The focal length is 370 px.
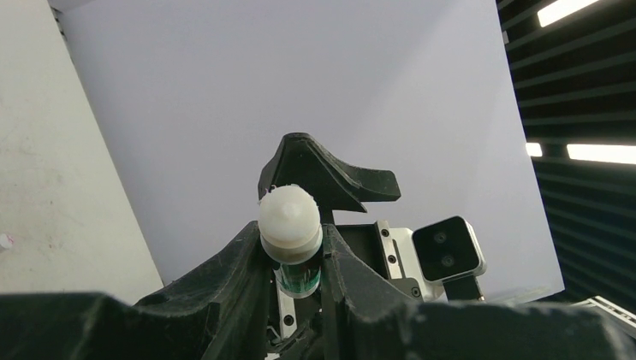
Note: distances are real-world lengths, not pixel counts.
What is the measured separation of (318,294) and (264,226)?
0.462ft

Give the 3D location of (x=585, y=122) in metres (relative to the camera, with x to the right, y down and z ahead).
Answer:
(1.823, -0.389, 2.564)

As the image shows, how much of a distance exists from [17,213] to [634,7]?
112.00 inches

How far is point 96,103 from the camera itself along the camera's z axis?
835 millimetres

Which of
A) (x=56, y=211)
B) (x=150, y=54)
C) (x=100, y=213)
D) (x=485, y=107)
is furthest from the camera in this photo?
(x=485, y=107)

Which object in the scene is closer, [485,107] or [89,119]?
[89,119]

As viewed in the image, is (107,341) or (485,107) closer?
(107,341)

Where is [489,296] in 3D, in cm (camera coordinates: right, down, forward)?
(43.8, 29.8, 94.9)

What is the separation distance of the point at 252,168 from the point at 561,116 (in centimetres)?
273.9

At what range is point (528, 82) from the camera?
296.3cm

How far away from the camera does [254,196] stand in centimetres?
86.2

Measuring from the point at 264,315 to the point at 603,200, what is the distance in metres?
3.170

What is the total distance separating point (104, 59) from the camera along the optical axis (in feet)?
2.728

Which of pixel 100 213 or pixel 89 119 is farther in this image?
pixel 89 119

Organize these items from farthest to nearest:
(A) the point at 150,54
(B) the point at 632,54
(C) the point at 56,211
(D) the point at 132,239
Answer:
1. (B) the point at 632,54
2. (A) the point at 150,54
3. (D) the point at 132,239
4. (C) the point at 56,211

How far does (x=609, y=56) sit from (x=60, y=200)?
2884 mm

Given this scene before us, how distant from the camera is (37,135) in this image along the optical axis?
593mm

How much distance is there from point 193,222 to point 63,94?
1.208 ft

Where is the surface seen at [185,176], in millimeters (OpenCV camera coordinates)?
(-308, -8, 849)

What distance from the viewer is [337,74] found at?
2.838 ft

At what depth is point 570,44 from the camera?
250.6cm

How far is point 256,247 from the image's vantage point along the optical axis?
0.382ft

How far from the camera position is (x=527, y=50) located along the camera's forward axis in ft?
9.427
